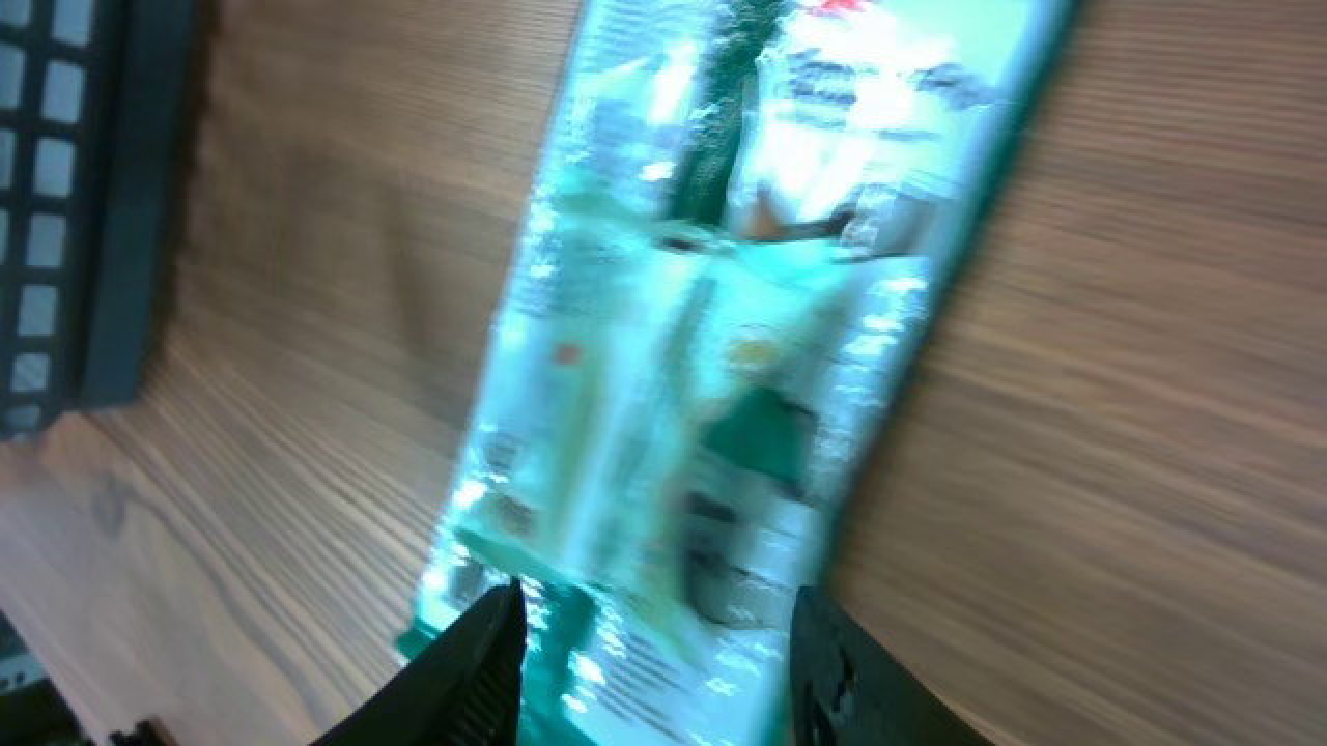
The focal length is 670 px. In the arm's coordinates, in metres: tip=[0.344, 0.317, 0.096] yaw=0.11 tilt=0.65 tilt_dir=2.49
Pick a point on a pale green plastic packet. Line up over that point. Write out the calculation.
Pale green plastic packet: pixel (666, 552)
Going straight down, the gripper lands at: (823, 508)
Gap right in the picture ~ -0.044 m
Gap up in the picture ~ -0.016 m
Picture right, in the arm's axes = (cos(yaw), sin(yaw)) = (cos(0.11), sin(0.11)) = (0.994, 0.110)
Picture up, in the arm's axes = (-sin(yaw), cos(yaw)) = (-0.110, 0.994)
Move = gap right * picture right + gap up * picture up = -0.044 * (0.994, 0.110) + (-0.016) * (-0.110, 0.994) = (-0.042, -0.021) m
Goal = tip + move = (0.344, 0.317) + (-0.042, -0.021) = (0.302, 0.296) m
Length of the move = sqrt((-0.042)**2 + (-0.021)**2) = 0.047 m
Lined up before moving (within 0.02 m)? 0.047 >= 0.02, so no
